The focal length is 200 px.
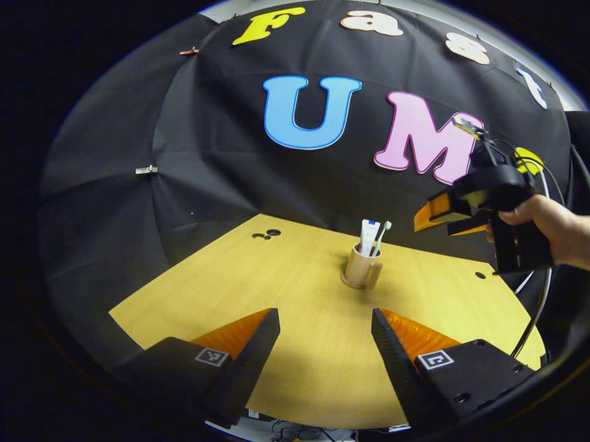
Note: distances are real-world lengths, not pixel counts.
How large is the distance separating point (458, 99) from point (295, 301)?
862 mm

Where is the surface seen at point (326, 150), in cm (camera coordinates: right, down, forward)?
(9.4, -26.3, 60.0)

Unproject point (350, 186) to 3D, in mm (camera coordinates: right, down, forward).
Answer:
(185, -136, 644)

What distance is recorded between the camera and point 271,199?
76.9cm

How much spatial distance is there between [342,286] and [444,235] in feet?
1.61

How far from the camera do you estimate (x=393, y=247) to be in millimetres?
677

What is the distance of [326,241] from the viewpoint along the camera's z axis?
2.265 ft

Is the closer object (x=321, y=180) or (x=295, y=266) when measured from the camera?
(x=295, y=266)

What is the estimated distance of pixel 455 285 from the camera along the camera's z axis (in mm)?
436

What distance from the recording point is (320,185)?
681 millimetres

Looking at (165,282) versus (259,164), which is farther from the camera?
(259,164)

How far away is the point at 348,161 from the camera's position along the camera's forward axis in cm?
59.7

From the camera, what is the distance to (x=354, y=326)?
0.33 meters

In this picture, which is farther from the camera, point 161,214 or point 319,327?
point 161,214

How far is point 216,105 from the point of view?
2.060 feet

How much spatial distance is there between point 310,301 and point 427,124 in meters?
0.67

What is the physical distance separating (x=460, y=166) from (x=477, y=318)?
550 mm

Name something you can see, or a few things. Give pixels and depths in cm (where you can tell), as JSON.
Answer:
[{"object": "white toothpaste tube", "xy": [369, 236], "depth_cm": 44.6}, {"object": "beige cup", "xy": [362, 268], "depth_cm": 44.4}, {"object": "cable", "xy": [535, 319]}, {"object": "wooden desktop", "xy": [305, 294], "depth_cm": 42.4}]
